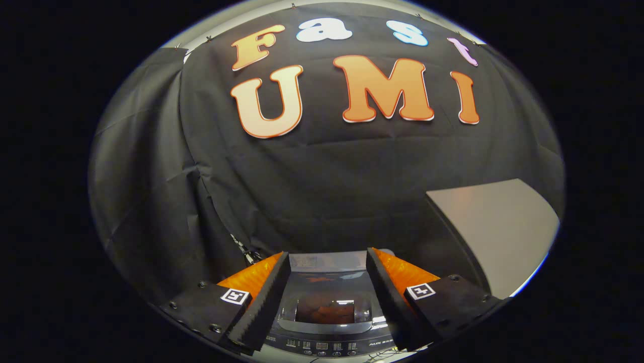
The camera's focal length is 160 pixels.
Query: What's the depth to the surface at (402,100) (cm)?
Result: The surface at (402,100) sits about 48.1 cm away.
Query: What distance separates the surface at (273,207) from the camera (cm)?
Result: Roughly 74.9 cm.
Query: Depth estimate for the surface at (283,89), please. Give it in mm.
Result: 504 mm or so.
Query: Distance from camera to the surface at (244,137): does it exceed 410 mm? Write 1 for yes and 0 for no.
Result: 1
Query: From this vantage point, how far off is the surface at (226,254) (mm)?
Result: That's 640 mm.
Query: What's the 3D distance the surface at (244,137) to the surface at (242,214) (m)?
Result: That's roughly 0.439 m.
